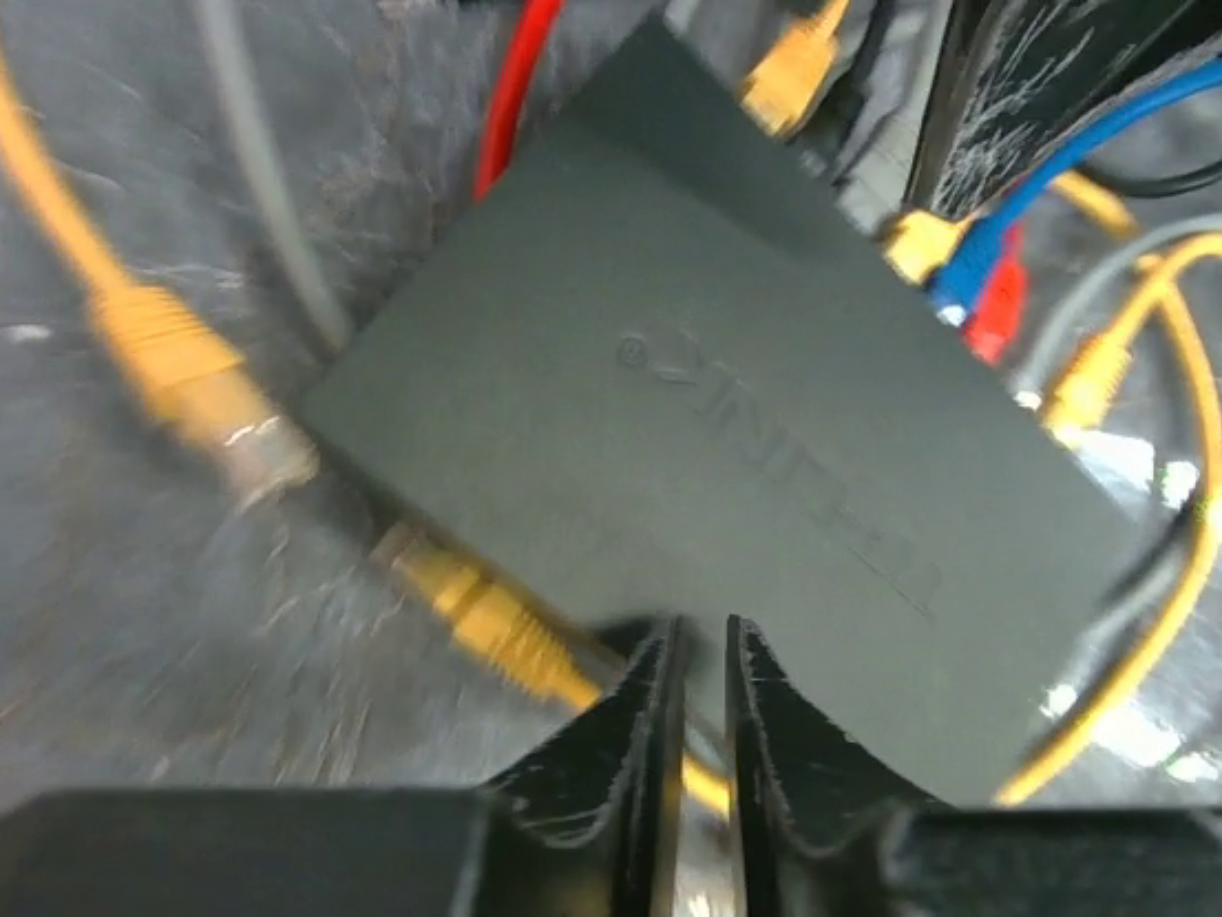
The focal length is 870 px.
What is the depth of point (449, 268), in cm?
14.2
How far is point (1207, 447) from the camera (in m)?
0.257
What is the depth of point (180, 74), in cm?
15.7
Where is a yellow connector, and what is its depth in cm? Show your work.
Location: (781, 87)
Edges: (775, 42), (823, 78)
Apparent size = sqrt((823 - 775)^2 + (78 - 42)^2) = 60 px
Actual size ≈ 1.2 cm
Distance = focal length * actual size / apparent size = 870 * 1.2 / 60 = 17.4 cm
